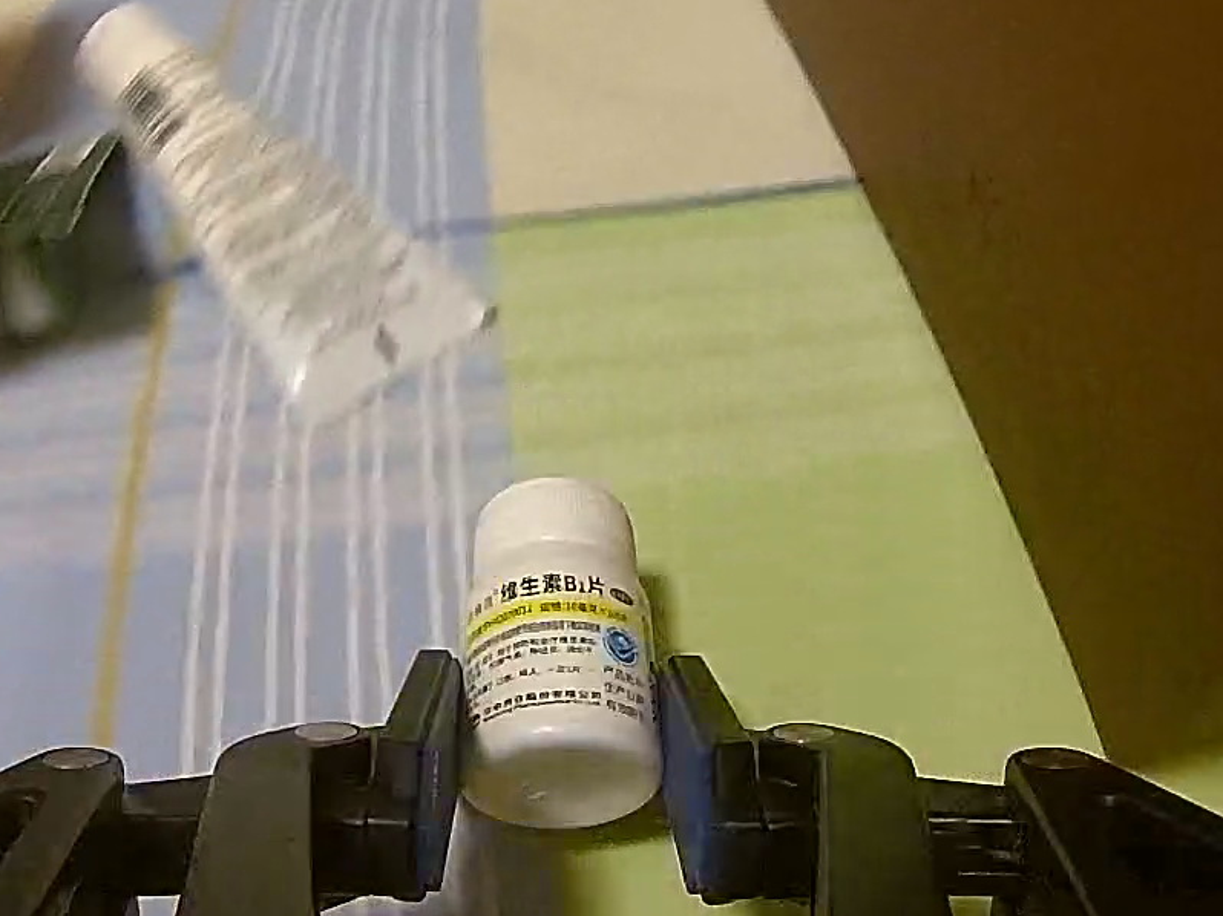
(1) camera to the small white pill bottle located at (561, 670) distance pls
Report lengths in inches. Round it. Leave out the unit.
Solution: 5
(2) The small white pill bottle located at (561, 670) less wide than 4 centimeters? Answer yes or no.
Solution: Yes
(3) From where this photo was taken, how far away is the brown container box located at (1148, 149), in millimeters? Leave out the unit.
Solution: 131
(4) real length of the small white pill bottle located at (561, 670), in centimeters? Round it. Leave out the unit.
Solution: 5
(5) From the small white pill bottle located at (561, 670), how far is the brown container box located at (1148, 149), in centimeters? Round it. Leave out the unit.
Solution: 10
